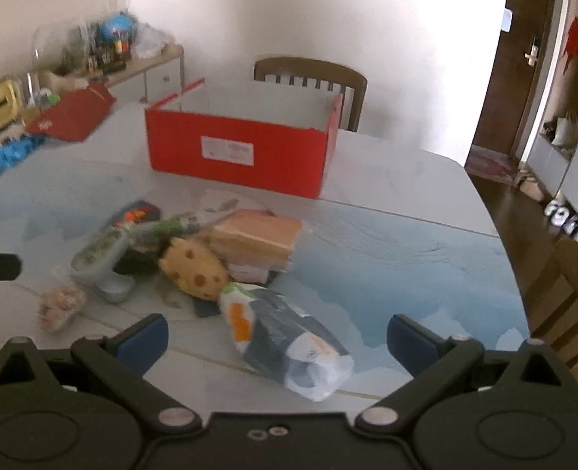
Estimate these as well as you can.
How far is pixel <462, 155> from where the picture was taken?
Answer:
~52.4 inches.
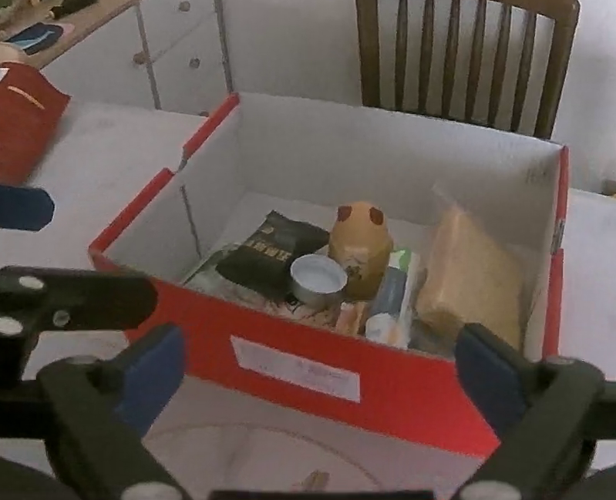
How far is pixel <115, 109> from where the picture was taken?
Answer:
~26.5 inches.
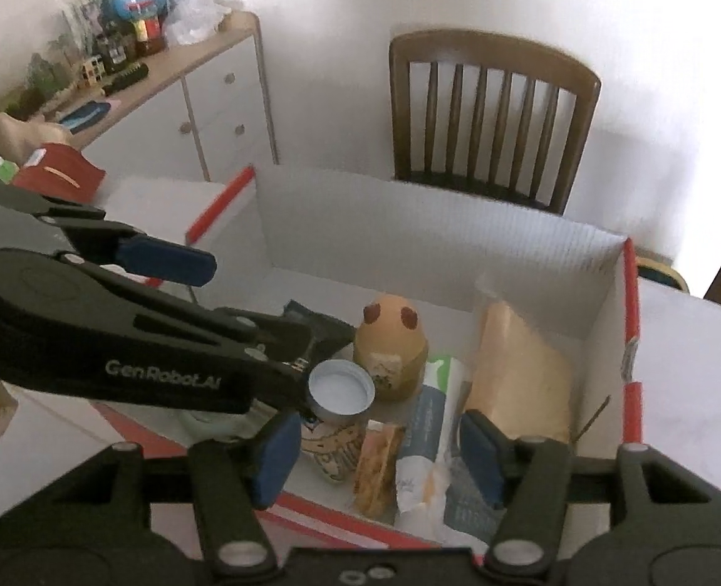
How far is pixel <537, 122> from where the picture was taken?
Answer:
~35.9 inches.
